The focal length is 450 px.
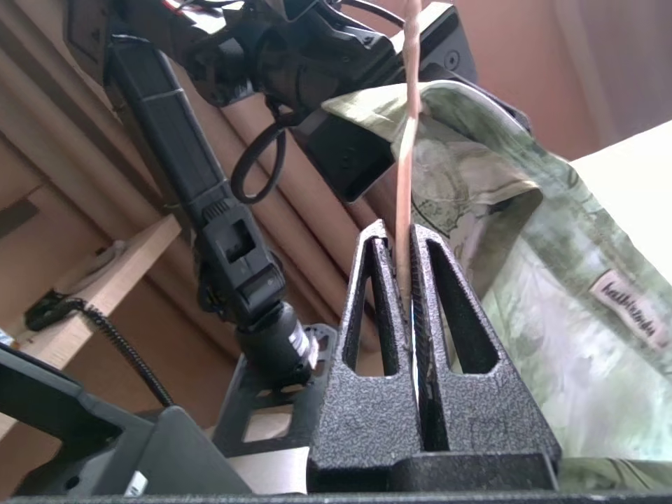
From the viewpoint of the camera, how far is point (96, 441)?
27.2cm

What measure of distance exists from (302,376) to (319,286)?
0.971 meters

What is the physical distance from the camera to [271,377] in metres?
0.616

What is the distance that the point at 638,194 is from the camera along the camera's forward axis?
0.539 meters

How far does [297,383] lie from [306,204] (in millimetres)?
882

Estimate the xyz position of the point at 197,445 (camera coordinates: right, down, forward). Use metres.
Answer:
(-0.098, 0.137, 0.322)

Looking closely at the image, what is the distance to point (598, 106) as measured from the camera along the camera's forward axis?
50.41 inches

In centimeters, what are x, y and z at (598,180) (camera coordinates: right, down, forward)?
(36.4, -10.0, 59.6)

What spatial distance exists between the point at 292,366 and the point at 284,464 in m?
0.147

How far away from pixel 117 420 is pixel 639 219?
56.0 cm

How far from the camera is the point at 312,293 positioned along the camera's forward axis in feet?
5.353

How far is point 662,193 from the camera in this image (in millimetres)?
521

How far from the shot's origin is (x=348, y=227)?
57.86 inches

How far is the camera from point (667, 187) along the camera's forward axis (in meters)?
0.523

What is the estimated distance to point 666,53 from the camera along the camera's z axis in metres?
1.157

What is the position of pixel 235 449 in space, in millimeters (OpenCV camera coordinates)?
(-120, 237, 544)

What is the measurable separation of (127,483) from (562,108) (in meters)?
1.442
